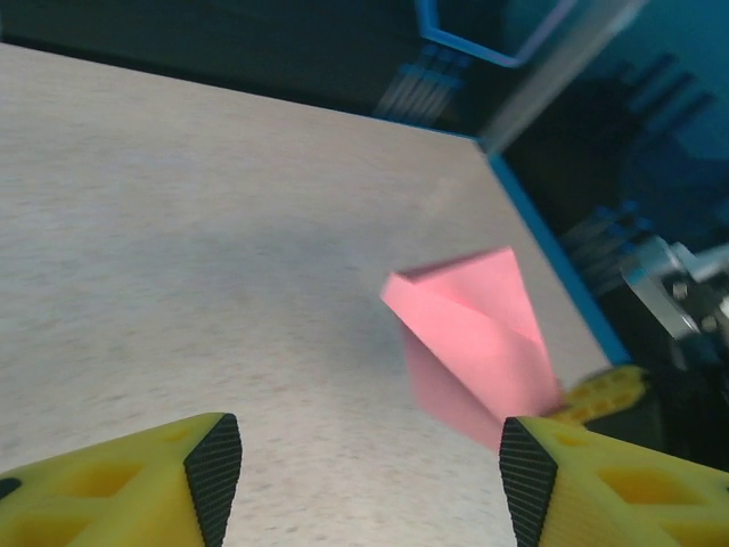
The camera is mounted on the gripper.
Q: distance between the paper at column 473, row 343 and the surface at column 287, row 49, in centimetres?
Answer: 50.6
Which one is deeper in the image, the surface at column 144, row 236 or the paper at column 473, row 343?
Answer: surface at column 144, row 236
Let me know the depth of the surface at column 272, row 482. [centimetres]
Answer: 34.2
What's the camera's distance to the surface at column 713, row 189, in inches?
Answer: 24.8
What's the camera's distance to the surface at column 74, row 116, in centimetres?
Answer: 43.8
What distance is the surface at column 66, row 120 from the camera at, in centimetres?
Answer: 43.1
